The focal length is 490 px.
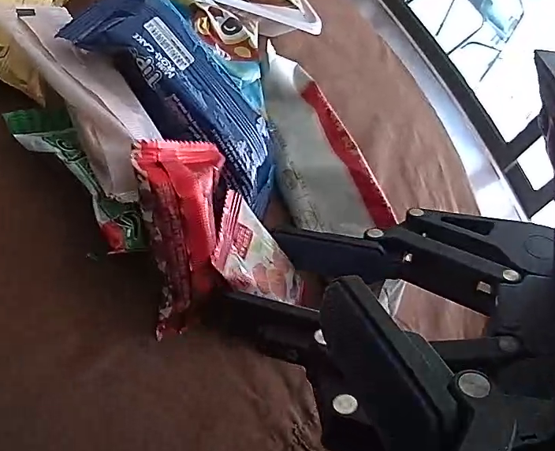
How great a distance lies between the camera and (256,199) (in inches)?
9.17

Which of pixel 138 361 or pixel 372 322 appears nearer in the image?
pixel 372 322

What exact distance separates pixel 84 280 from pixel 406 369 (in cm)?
12.7

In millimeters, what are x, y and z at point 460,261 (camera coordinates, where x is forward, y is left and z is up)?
(191, -76, -17)

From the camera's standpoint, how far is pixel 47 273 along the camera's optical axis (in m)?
0.162

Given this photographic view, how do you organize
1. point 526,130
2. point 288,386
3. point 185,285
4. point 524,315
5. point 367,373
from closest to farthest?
point 367,373
point 524,315
point 185,285
point 288,386
point 526,130

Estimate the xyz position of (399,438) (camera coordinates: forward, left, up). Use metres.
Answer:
(0.083, -0.025, -0.039)

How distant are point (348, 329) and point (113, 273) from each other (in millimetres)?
108

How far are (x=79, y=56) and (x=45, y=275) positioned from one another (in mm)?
94

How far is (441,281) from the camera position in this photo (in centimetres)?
19.9

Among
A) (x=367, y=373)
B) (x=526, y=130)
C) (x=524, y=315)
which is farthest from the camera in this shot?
(x=526, y=130)

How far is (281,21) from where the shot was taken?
1.078 ft

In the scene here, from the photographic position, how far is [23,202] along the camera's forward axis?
0.169 meters

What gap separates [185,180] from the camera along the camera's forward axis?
6.93 inches

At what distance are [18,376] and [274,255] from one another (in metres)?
0.112

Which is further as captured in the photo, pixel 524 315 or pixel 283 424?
pixel 283 424

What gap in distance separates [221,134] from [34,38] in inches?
3.62

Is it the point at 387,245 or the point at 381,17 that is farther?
the point at 381,17

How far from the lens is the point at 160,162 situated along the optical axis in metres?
0.172

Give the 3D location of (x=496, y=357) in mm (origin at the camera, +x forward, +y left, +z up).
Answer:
(144, -74, -44)

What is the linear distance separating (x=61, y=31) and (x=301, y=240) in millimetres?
140

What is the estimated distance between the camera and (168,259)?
0.580ft

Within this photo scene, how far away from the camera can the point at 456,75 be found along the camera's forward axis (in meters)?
2.413
